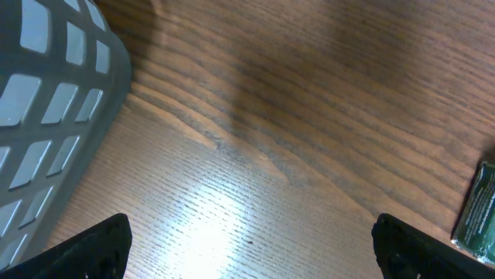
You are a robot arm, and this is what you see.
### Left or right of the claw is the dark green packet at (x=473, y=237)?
right

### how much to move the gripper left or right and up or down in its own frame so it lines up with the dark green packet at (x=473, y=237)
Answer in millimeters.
155 mm right, 64 mm down

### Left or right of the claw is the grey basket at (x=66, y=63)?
left

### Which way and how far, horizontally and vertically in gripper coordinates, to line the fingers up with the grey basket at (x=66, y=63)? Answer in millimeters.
88 mm left, 53 mm up

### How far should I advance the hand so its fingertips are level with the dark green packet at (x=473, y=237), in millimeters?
55 mm

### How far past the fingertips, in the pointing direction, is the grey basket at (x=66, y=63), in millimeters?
52 mm

